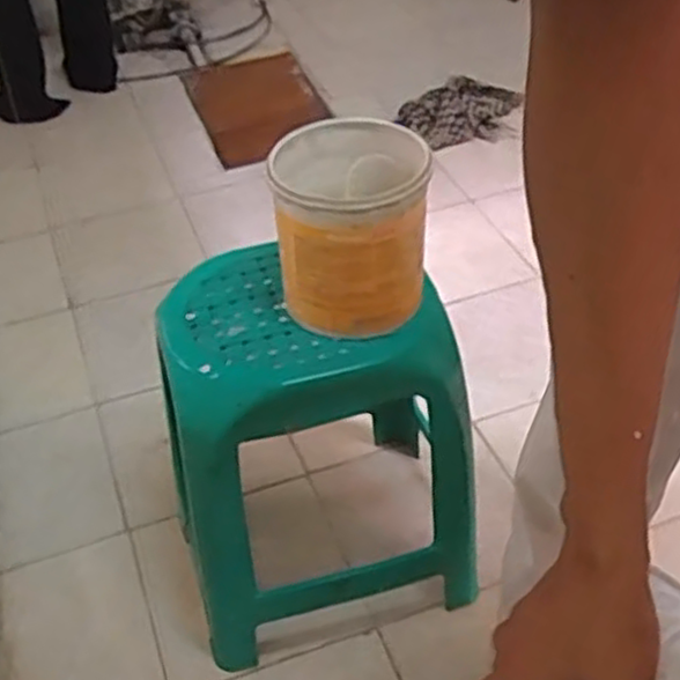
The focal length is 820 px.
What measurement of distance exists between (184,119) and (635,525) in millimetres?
2177

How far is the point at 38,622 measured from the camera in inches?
46.62

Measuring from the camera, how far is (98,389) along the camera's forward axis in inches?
61.32

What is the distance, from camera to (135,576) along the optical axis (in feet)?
4.056

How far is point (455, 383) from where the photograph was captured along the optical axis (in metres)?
0.898

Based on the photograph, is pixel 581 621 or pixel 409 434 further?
pixel 409 434

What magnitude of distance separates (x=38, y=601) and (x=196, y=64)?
186.7 centimetres

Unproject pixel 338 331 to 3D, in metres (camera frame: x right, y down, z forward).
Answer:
(-0.002, -0.007, 0.832)

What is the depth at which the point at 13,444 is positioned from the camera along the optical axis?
1469mm

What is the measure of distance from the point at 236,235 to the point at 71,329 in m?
0.473

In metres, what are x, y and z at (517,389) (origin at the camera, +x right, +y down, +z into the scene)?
(0.331, 0.094, 1.536)

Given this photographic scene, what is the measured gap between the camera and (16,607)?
1199 mm

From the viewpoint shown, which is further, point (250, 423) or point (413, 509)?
point (413, 509)

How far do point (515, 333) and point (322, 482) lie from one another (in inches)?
21.56

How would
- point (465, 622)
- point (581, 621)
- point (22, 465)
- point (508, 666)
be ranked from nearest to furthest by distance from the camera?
point (581, 621)
point (508, 666)
point (465, 622)
point (22, 465)

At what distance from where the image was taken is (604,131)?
0.365 metres

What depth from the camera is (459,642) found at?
1085 millimetres

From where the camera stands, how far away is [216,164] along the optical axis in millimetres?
2170

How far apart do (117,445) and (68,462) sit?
0.089m

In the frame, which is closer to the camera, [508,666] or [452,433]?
[508,666]

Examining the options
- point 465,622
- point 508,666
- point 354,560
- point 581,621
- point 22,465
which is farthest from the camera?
point 22,465

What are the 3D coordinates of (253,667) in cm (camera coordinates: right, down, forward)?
(-12.0, 45.6, 108.6)

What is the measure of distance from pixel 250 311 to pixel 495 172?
125.5cm
